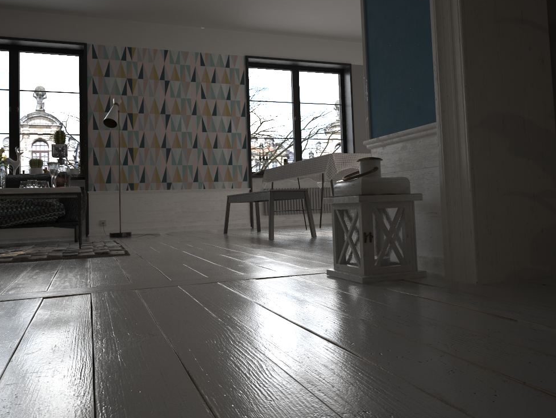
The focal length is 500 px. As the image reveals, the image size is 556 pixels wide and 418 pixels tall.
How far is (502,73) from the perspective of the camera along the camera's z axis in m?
1.82

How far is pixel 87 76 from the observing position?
6.78m

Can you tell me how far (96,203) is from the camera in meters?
6.81

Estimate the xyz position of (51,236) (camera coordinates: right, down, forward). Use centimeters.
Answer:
(-307, 37, 685)

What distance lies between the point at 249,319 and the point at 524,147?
123 cm

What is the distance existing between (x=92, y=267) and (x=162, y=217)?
4412 millimetres

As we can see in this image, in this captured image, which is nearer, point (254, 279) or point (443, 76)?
point (443, 76)

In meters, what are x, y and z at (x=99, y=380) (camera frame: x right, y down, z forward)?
(-0.31, 0.30, 0.90)

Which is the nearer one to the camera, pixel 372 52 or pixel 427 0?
pixel 427 0

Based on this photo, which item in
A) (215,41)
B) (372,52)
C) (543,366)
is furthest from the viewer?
(215,41)

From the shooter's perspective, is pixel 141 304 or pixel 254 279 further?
pixel 254 279

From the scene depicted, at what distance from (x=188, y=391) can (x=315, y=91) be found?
42.7m

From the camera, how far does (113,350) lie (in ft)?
3.57

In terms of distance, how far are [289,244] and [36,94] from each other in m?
35.9

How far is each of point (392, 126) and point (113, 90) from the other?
558cm

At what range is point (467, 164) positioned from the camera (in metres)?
1.77

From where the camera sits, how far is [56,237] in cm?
672

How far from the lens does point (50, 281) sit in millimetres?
2252

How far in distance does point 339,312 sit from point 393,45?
1.35 meters

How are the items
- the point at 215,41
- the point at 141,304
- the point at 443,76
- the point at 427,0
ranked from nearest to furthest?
the point at 141,304 → the point at 443,76 → the point at 427,0 → the point at 215,41

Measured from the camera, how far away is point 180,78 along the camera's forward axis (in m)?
7.23

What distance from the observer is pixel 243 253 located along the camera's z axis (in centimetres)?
331

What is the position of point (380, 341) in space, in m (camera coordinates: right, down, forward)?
(0.22, 0.28, 1.08)
